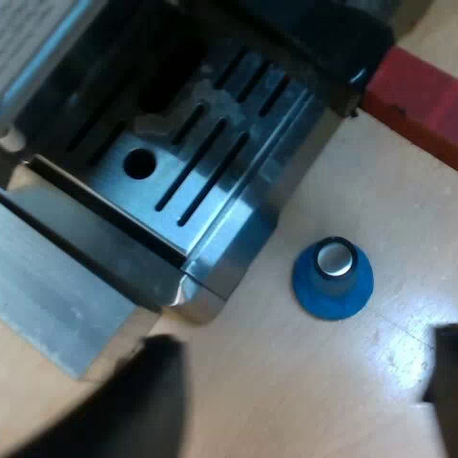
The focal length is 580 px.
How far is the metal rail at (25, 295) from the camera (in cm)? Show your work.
Actual size ≈ 4.9 cm
Endpoints: (6, 322), (60, 250)
Size in the image = √((60 - 6)² + (322 - 250)²) = 90 px
Depth = focal length × actual size / size in the image = 580 × 4.9 / 90 = 31.6 cm
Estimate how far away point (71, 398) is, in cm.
36.6
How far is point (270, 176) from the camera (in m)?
0.333
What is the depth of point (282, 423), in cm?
35.3
